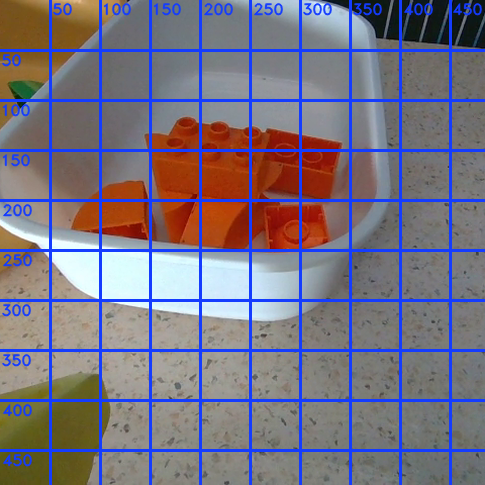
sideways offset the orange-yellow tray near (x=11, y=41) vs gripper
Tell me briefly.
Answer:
222 mm left or so.
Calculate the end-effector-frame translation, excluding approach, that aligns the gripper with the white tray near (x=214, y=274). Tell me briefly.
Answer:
About 30 mm left and 2 mm up.
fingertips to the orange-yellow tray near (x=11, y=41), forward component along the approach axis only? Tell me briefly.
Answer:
Approximately 273 mm.
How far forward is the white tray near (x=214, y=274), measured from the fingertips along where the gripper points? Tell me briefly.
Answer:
Around 52 mm to go.
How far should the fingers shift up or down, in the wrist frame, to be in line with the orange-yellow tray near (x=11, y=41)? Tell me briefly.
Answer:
Moving 80 mm up aligns it.
